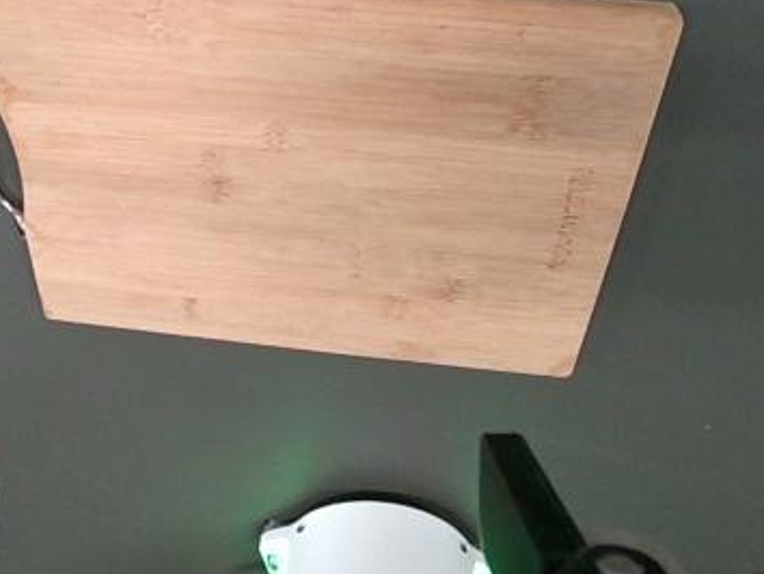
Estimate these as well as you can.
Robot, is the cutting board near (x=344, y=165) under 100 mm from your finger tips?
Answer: No.
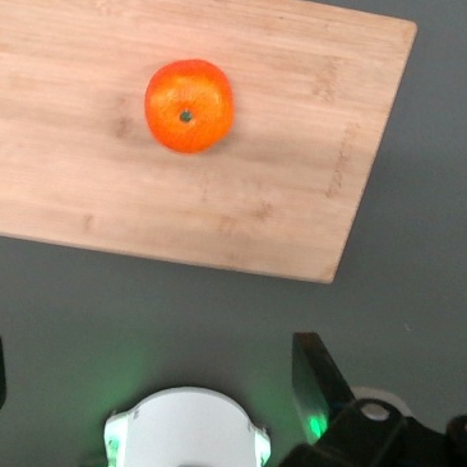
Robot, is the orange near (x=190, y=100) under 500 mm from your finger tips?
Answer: Yes.
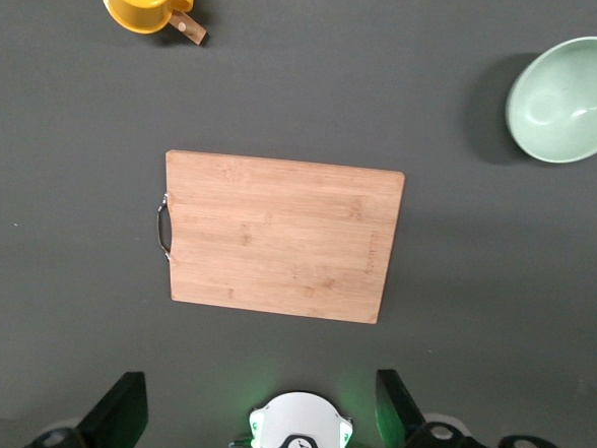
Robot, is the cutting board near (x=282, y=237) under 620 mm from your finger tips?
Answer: Yes.
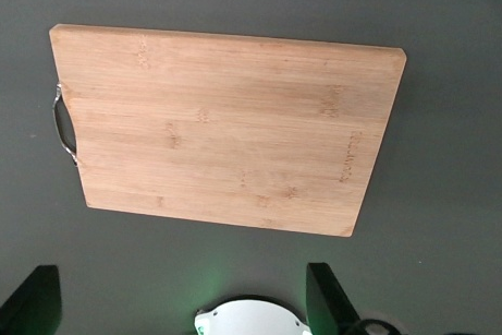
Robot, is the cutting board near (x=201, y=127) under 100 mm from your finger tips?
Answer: No.
